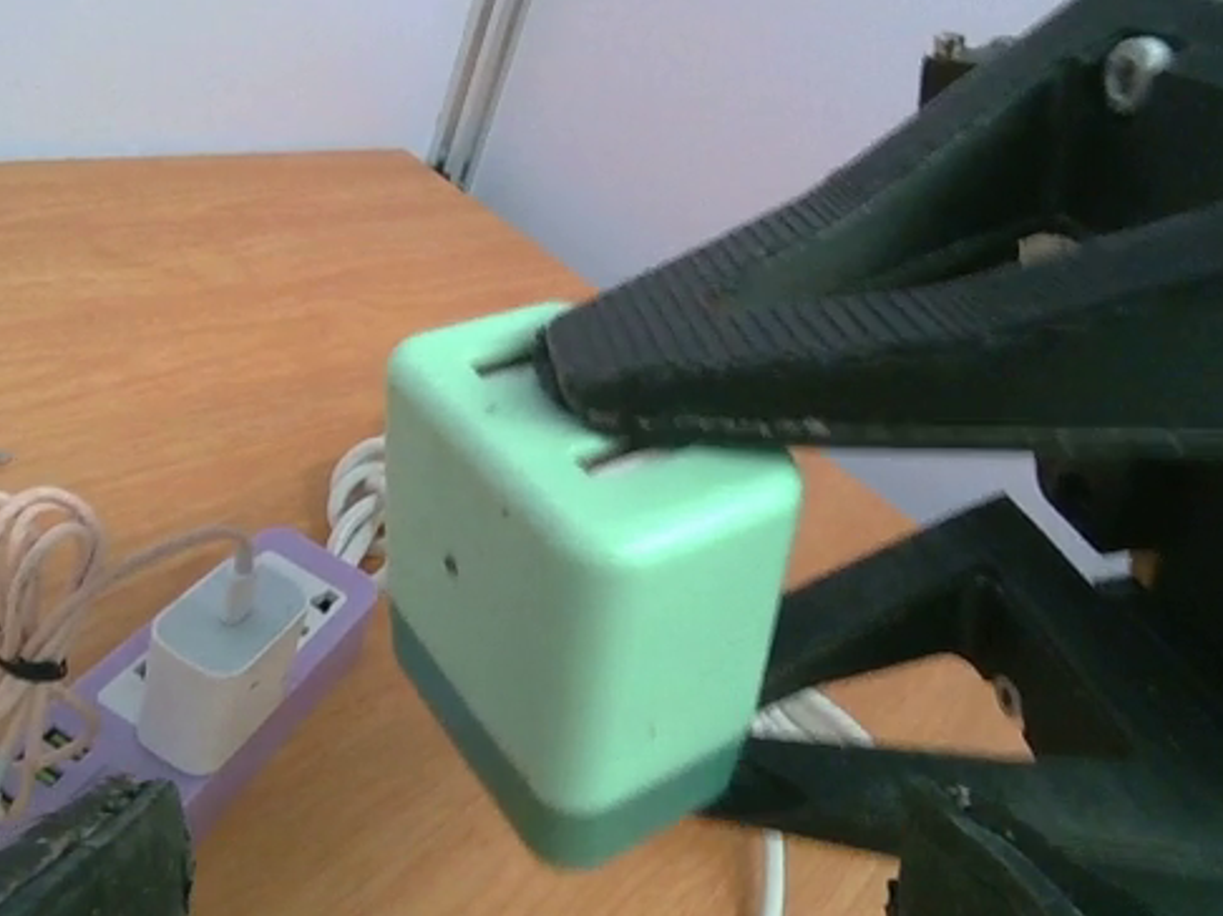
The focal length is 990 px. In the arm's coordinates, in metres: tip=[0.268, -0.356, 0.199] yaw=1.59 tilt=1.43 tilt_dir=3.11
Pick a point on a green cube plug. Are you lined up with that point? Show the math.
Green cube plug: pixel (590, 590)
Spot straight below the gripper: (537, 839)
Error right in the image ≈ -0.007 m (measured in the arm's xy plane; from this camera angle, the point appears right of the landing spot)
Error up in the image ≈ 0.001 m
Image right, in the arm's axes = (cos(yaw), sin(yaw)) = (cos(1.59), sin(1.59)) = (-0.019, 1.000)
Image up, in the arm's axes = (-sin(yaw), cos(yaw)) = (-1.000, -0.019)
Move = error right × image right + error up × image up = -0.007 × (-0.019, 1.000) + 0.001 × (-1.000, -0.019) = (-0.001, -0.007) m
New position = tip + move = (0.268, -0.356) + (-0.001, -0.007) = (0.267, -0.363) m
Distance to move = √((-0.001)² + (-0.007)²) = 0.007 m
Lined up (within 0.02 m)? 0.007 < 0.02, so yes
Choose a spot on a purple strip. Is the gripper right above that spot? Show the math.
Purple strip: pixel (111, 723)
Spot straight below the gripper: (537, 839)
Error right in the image ≈ -0.070 m
Error up in the image ≈ 0.122 m
Image right, in the arm's axes = (cos(yaw), sin(yaw)) = (cos(1.59), sin(1.59)) = (-0.019, 1.000)
Image up, in the arm's axes = (-sin(yaw), cos(yaw)) = (-1.000, -0.019)
Move = error right × image right + error up × image up = -0.070 × (-0.019, 1.000) + 0.122 × (-1.000, -0.019) = (-0.121, -0.072) m
New position = tip + move = (0.268, -0.356) + (-0.121, -0.072) = (0.147, -0.428) m
Distance to move = √((-0.121)² + (-0.072)²) = 0.141 m
Lined up (within 0.02 m)? 0.141 ≥ 0.02, so no
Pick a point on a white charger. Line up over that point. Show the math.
White charger: pixel (225, 665)
Spot straight below the gripper: (537, 839)
Error right in the image ≈ -0.044 m
Error up in the image ≈ 0.115 m
Image right, in the arm's axes = (cos(yaw), sin(yaw)) = (cos(1.59), sin(1.59)) = (-0.019, 1.000)
Image up, in the arm's axes = (-sin(yaw), cos(yaw)) = (-1.000, -0.019)
Move = error right × image right + error up × image up = -0.044 × (-0.019, 1.000) + 0.115 × (-1.000, -0.019) = (-0.114, -0.046) m
New position = tip + move = (0.268, -0.356) + (-0.114, -0.046) = (0.154, -0.402) m
Distance to move = √((-0.114)² + (-0.046)²) = 0.123 m
Already lined up (within 0.02 m)? 0.123 ≥ 0.02, so no
